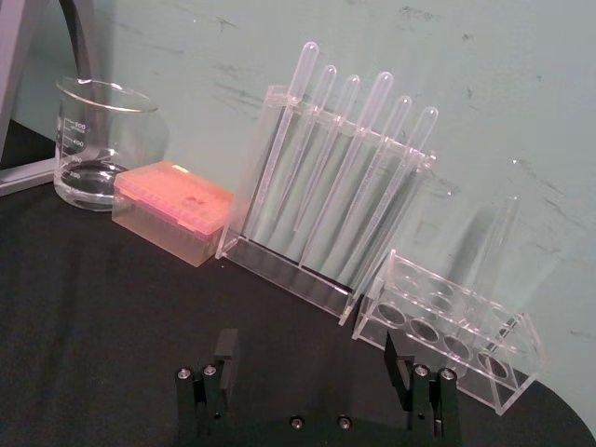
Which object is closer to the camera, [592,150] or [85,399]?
[85,399]

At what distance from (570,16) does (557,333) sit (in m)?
0.299

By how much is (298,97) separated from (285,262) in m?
0.182

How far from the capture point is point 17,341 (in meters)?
0.238

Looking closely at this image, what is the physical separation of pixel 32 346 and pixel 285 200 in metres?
0.261

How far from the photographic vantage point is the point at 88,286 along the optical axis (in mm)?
298

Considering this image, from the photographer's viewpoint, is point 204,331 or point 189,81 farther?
point 189,81

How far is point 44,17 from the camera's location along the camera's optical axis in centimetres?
43.4

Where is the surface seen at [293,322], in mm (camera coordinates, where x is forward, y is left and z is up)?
(348, 2, -94)

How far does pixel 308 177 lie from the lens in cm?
39.8

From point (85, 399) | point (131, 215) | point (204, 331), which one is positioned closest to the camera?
point (85, 399)

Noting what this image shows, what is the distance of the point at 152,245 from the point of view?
0.372 meters

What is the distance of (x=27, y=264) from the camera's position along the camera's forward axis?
0.971ft

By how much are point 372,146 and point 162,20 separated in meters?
0.264

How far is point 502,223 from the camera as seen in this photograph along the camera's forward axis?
357 millimetres

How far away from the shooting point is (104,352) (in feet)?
0.831

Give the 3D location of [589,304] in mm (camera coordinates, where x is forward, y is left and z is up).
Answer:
(358, -289, -79)

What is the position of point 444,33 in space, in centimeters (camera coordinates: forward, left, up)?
(31.6, -12.9, 16.6)

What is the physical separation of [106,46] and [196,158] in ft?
0.539

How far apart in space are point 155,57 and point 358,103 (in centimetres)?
23.4

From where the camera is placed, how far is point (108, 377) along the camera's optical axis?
239 mm

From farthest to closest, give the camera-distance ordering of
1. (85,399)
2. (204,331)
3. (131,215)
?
1. (131,215)
2. (204,331)
3. (85,399)

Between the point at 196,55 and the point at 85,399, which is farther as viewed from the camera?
the point at 196,55
